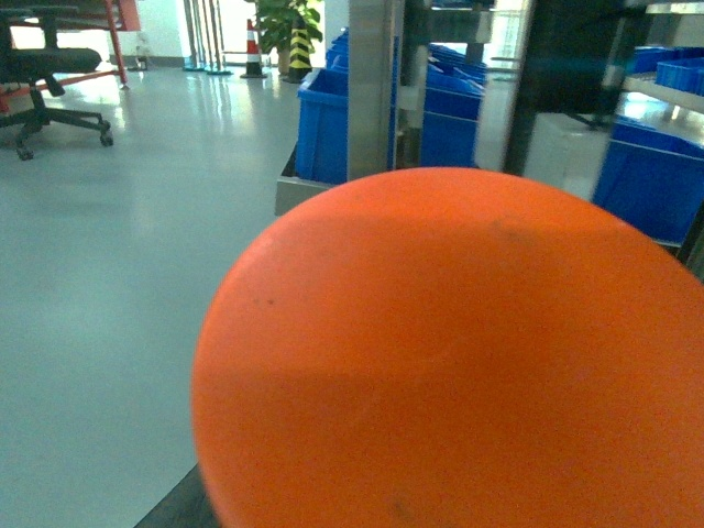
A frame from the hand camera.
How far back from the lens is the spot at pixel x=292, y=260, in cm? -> Approx. 7.3 centimeters
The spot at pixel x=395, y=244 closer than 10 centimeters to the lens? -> Yes
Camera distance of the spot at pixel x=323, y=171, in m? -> Approx. 0.835 meters
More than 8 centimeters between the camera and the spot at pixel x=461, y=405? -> No
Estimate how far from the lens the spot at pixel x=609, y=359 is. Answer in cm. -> Approx. 6.3 centimeters
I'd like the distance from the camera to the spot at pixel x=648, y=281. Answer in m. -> Approx. 0.072 meters
